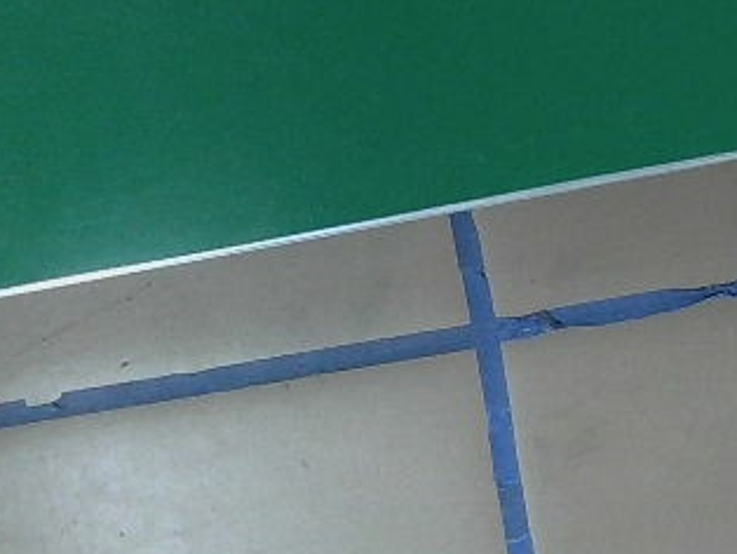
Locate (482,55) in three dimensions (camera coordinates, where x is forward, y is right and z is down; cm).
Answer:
(36.0, 3.7, -7.3)

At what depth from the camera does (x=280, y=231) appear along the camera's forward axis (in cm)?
37.0

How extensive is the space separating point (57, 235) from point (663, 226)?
0.224m

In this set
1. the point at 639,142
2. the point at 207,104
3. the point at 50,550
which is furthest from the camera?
the point at 50,550

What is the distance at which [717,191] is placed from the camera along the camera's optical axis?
0.420 m

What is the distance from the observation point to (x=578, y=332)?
1.412 feet

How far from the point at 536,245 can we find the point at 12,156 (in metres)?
0.193

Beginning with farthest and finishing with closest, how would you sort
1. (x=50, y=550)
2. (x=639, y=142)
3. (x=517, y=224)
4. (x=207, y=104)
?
(x=50, y=550)
(x=517, y=224)
(x=207, y=104)
(x=639, y=142)

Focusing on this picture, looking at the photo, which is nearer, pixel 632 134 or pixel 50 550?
pixel 632 134

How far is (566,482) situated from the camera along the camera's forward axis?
17.07 inches

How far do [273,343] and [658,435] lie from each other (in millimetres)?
160

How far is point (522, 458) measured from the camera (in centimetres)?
43.6

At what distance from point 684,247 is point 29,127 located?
244mm

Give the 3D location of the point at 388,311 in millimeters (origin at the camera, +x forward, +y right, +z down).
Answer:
(442, 8, 14)

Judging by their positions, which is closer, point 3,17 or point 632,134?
point 632,134

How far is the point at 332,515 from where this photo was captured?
44.9 centimetres

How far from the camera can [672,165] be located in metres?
0.349

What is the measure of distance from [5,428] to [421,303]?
0.180m

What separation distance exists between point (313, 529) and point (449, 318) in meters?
0.104

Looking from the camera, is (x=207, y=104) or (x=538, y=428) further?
(x=538, y=428)

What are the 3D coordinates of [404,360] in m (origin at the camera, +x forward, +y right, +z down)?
(0.442, 0.015, 0.034)

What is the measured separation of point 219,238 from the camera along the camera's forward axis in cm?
37.3

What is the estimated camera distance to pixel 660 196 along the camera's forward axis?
423 mm
